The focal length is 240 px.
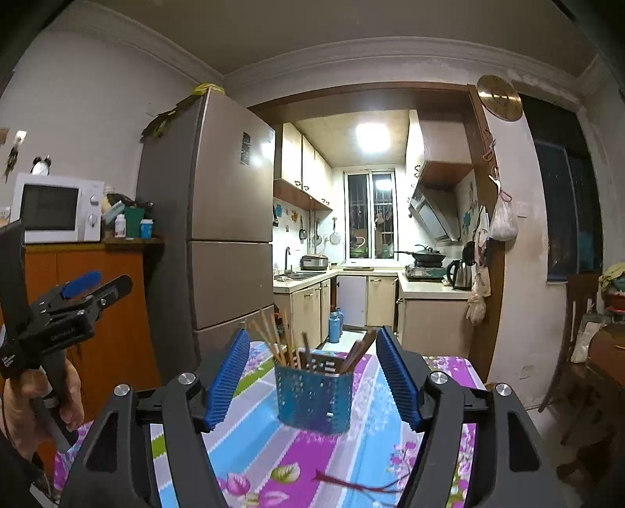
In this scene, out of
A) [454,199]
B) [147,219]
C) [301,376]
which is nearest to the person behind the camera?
[301,376]

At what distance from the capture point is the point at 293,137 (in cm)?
210.1

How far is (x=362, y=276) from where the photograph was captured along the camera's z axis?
3.00m

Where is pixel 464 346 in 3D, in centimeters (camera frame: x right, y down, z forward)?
(105.8, 55.6, 135.7)

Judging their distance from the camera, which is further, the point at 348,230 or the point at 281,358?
the point at 348,230

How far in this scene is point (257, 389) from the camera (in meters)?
0.53

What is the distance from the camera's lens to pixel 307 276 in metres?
2.45

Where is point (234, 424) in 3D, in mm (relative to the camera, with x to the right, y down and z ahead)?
(-152, 312, 384)

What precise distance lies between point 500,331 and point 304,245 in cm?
276.0

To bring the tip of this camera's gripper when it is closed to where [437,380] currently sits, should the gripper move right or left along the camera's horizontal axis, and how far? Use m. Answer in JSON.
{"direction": "right", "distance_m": 0.044}

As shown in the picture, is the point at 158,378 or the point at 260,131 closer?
the point at 158,378

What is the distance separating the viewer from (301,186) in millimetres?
2291

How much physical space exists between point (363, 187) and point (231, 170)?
2832mm

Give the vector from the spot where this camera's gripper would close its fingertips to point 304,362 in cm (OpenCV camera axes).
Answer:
(-1.5, 15.3, 32.0)

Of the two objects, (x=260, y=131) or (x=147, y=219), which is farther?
(x=260, y=131)

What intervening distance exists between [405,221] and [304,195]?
1.59 m

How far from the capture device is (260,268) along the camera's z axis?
122.7cm

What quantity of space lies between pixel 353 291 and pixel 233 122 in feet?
8.12

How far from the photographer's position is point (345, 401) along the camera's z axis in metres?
0.37

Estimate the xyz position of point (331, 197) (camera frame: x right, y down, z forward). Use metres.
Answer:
(0.282, -0.988, 3.347)

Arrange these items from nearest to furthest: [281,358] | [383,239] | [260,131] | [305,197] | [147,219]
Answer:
[281,358] < [147,219] < [260,131] < [305,197] < [383,239]

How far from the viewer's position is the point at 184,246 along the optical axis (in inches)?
33.30

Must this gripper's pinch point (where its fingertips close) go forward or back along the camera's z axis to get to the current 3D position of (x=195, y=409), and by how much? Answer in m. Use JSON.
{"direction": "back", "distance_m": 0.066}

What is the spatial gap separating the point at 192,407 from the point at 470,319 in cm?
158.9

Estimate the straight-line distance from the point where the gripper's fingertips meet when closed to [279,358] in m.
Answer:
0.32

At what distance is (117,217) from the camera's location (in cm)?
69.6

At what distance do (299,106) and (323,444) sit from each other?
5.920 feet
